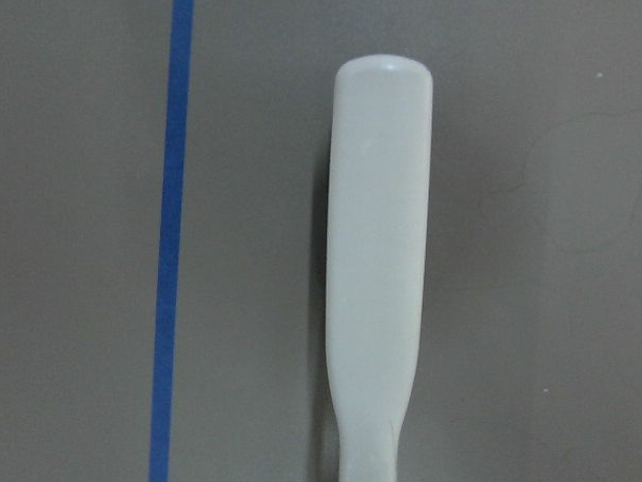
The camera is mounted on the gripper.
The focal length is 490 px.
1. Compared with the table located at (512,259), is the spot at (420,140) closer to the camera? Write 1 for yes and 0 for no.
1
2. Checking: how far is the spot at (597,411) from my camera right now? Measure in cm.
About 25.5 cm.
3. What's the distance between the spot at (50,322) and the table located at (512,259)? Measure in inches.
About 9.3 in.
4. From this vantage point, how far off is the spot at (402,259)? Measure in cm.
About 20.0 cm.
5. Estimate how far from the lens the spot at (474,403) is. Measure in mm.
About 253 mm.
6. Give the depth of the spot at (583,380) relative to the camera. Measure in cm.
About 25.3 cm.
